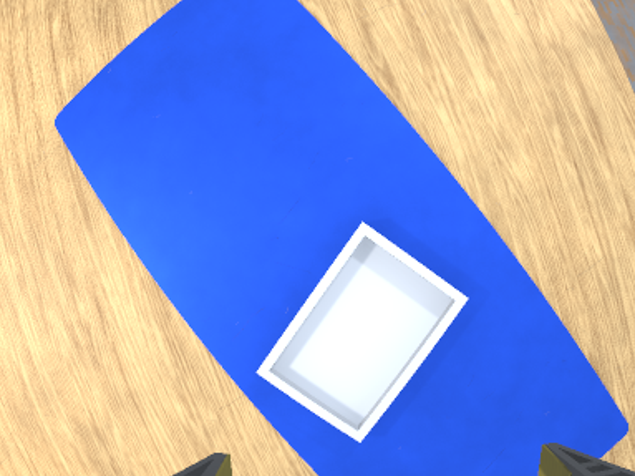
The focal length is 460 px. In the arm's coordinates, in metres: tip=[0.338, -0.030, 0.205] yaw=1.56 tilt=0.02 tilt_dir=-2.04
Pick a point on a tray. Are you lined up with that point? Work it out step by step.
Tray: pixel (362, 334)
Where the gripper would land: (369, 321)
Offset right in the image ≈ -0.005 m
Offset up in the image ≈ -0.010 m
Image right, in the arm's axes = (cos(yaw), sin(yaw)) = (cos(1.56), sin(1.56)) = (0.011, 1.000)
Image up, in the arm's axes = (-sin(yaw), cos(yaw)) = (-1.000, 0.011)
Move = offset right × image right + offset up × image up = -0.005 × (0.011, 1.000) + (-0.010) × (-1.000, 0.011) = (0.010, -0.005) m
New position = tip + move = (0.338, -0.030) + (0.010, -0.005) = (0.348, -0.035) m
Length of the move = √(0.010² + (-0.005)²) = 0.011 m
Lined up (within 0.02 m)? 0.011 < 0.02, so yes
